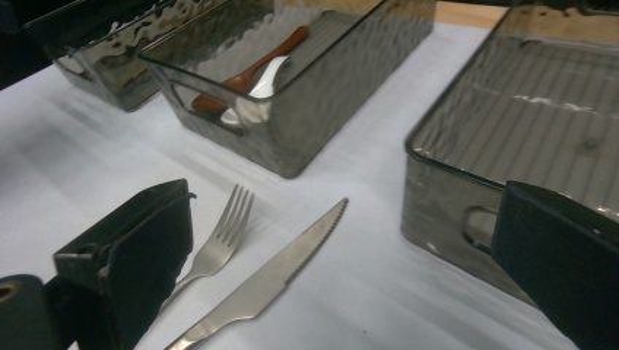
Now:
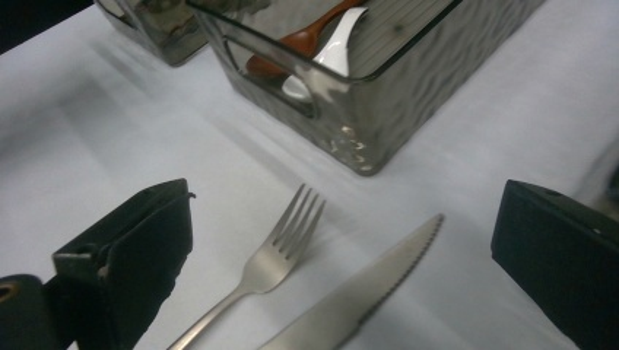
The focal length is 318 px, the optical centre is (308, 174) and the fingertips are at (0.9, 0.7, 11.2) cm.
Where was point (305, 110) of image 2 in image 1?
[238, 131]
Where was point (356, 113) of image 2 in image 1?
[270, 124]
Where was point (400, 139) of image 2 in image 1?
[314, 148]
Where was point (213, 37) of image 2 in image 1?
[163, 83]
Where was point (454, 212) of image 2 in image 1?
[356, 195]
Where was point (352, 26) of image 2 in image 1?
[277, 70]
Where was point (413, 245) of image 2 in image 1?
[326, 222]
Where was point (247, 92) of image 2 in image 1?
[193, 125]
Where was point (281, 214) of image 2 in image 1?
[221, 213]
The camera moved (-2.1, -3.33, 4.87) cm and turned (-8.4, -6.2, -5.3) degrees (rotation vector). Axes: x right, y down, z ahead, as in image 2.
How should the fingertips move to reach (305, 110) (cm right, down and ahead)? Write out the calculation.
Match in image 1: (238, 131)
Lens distortion: small
With the camera's turn undone = (238, 131) rotated by (8.4, 6.2, 5.3) degrees = (278, 79)
Shift in y = 79 - 110 = -31 px
Pixels from centre = 79 - 174 = -95 px
Depth = (focal length * move down - pixels from centre * move ahead) / shift = (318 * (-3.33) - (-95) * 4.87) / (-31) = (-1058.94 - (-462.65)) / (-31) = -596.29 / (-31) = 19.2 cm
Right of the camera = (x - centre x) * depth / focal length = (305 - 308) * 19.2 / 318 = -0.2 cm
Down from the camera = (y - centre y) * depth / focal length = (110 - 174) * 19.2 / 318 = -3.9 cm
From the fingertips = (right, down, depth) - fingertips = (-0.2, -3.9, 19.2) - (0.9, 0.7, 11.2) = (-1.1, -4.6, 8.0) cm
Between the fingers? no
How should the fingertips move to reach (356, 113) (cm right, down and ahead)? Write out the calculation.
Match in image 1: (270, 124)
Lens distortion: small
With the camera's turn undone = (270, 124) rotated by (8.4, 6.2, 5.3) degrees = (311, 73)
Shift in x = 311 - 356 = -45 px
Pixels from centre = 311 - 308 = 3 px
Depth = (focal length * move right - pixels from centre * move ahead) / shift = (318 * (-2.1) - 3 * 4.87) / (-45) = (-667.8 - 14.61) / (-45) = -682.41 / (-45) = 15.2 cm
Right of the camera = (x - centre x) * depth / focal length = (356 - 308) * 15.2 / 318 = 2.3 cm
Down from the camera = (y - centre y) * depth / focal length = (113 - 174) * 15.2 / 318 = -2.9 cm
From the fingertips = (right, down, depth) - fingertips = (2.3, -2.9, 15.2) - (0.9, 0.7, 11.2) = (1.4, -3.6, 4.0) cm
Between the fingers? no
